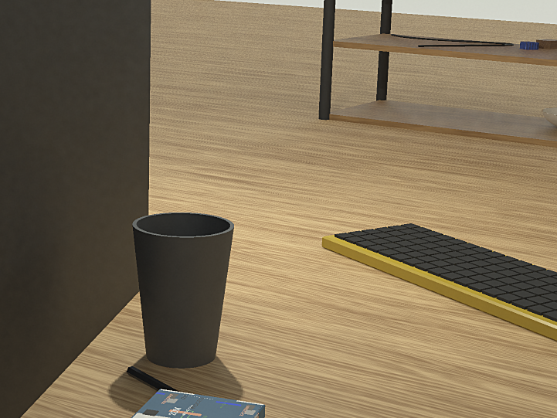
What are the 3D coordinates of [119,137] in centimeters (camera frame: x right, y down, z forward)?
(-13.6, -6.1, 96.9)

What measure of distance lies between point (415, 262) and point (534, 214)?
0.36 m

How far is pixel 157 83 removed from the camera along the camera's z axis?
2.57 meters

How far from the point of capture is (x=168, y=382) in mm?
855

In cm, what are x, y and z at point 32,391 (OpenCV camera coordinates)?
(-17.5, 13.0, 80.5)

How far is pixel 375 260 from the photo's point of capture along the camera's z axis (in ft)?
3.84

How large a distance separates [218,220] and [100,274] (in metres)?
0.11

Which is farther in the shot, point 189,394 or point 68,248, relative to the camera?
point 68,248

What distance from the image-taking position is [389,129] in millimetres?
2057

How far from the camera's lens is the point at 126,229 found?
1011 millimetres

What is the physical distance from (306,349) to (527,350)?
18.7 centimetres

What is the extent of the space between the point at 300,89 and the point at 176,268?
5.710 feet

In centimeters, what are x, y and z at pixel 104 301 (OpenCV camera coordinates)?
(-14.8, 7.9, 96.2)

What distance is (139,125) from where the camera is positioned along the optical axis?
1.03 metres

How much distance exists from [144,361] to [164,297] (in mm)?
64

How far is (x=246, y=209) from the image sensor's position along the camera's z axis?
141.2 cm

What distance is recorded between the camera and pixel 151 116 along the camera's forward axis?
210.1 centimetres

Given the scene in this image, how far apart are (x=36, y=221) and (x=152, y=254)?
0.10 m

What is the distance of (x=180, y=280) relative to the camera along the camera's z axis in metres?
0.86
